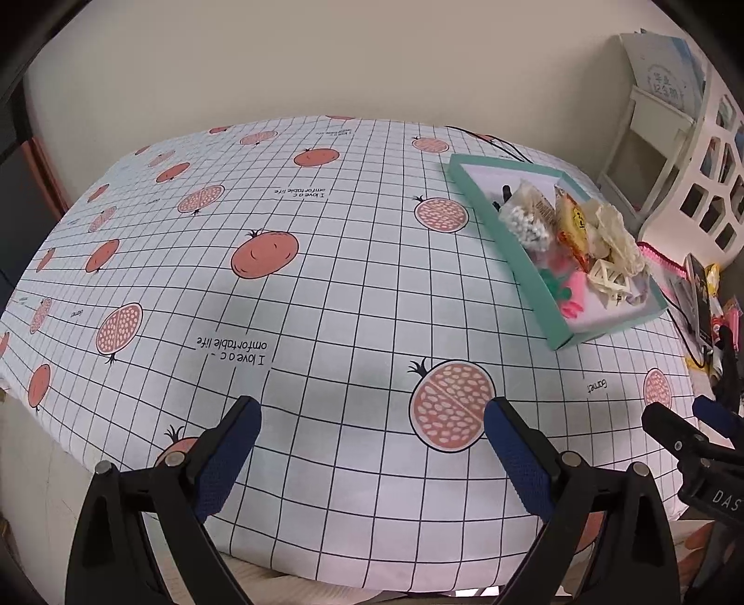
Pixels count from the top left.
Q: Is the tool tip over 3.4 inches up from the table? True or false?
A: False
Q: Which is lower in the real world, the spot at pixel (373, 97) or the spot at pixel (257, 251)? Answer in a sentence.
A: The spot at pixel (257, 251) is lower.
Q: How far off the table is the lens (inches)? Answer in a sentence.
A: The camera is at 7.4 inches.
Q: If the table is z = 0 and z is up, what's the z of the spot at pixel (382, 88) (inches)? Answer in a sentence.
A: It's 2.5 inches up.
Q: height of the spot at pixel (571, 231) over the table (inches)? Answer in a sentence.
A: Its height is 2.7 inches.
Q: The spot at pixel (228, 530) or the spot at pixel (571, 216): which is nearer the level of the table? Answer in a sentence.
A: It's the spot at pixel (228, 530).
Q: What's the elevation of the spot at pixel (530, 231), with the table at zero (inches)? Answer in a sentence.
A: It's 1.9 inches up.
